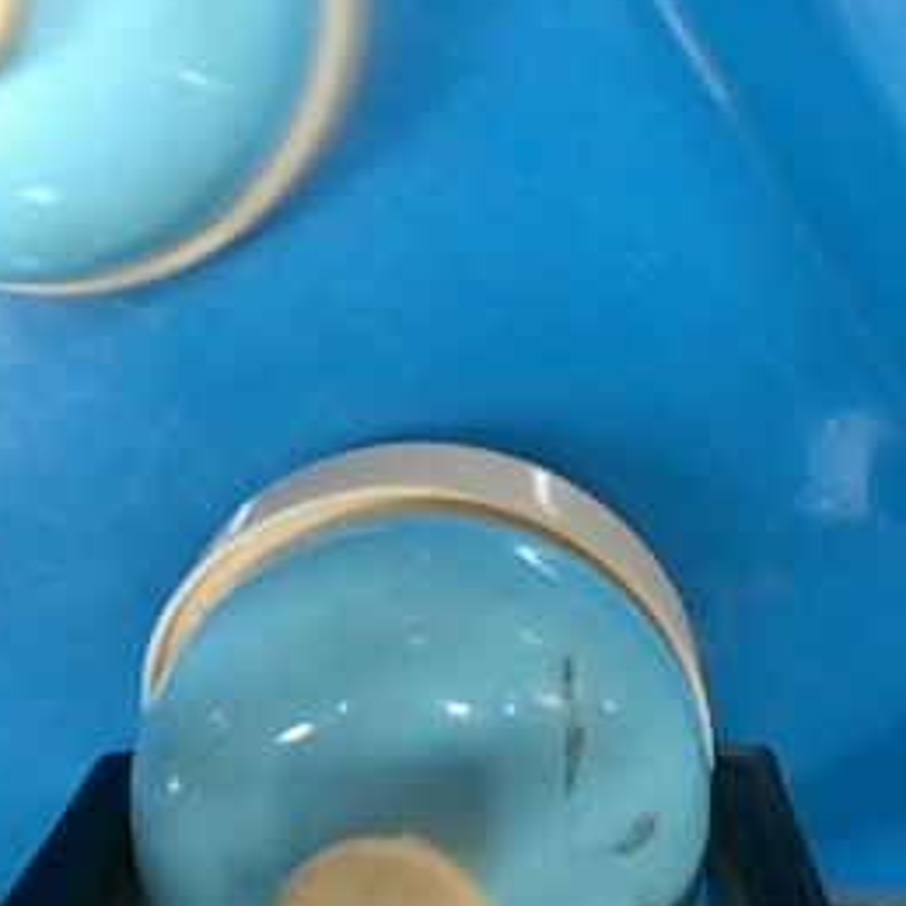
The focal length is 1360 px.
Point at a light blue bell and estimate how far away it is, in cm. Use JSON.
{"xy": [425, 799], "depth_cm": 11.9}
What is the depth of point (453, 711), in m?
0.121
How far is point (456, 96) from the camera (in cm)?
15.0
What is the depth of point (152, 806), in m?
0.127
